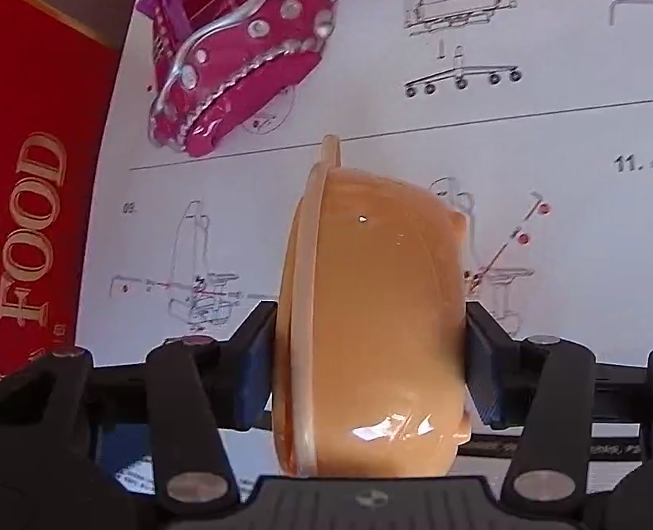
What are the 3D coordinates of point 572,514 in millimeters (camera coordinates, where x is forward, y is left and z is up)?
(57, -26, -29)

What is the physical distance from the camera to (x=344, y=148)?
0.871 feet

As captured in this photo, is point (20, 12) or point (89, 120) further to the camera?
point (89, 120)

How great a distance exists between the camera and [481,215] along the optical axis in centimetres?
22.7

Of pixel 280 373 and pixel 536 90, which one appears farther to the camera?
pixel 536 90

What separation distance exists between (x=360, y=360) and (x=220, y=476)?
0.053 meters

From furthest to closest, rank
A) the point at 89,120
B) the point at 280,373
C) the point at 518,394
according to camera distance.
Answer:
the point at 89,120
the point at 280,373
the point at 518,394

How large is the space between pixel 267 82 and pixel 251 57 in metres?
0.015

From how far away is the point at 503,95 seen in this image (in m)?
0.228

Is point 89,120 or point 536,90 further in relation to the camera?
point 89,120

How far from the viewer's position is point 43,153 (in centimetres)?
33.8

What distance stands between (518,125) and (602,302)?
0.259 ft

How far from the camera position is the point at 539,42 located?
223 millimetres

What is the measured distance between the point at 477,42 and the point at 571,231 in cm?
9.4

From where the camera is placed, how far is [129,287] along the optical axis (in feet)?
1.067

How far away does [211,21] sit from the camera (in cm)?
28.8

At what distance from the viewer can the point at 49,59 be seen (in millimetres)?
333

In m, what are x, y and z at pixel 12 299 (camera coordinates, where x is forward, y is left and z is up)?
(0.324, 0.190, -0.027)

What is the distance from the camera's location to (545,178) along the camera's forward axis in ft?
0.705

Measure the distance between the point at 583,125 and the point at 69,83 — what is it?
0.311m

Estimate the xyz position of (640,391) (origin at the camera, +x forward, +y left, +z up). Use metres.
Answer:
(0.087, -0.051, -0.023)

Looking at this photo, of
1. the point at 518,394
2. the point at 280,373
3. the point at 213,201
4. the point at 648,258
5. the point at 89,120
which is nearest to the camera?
the point at 518,394

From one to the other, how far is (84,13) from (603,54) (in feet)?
1.479
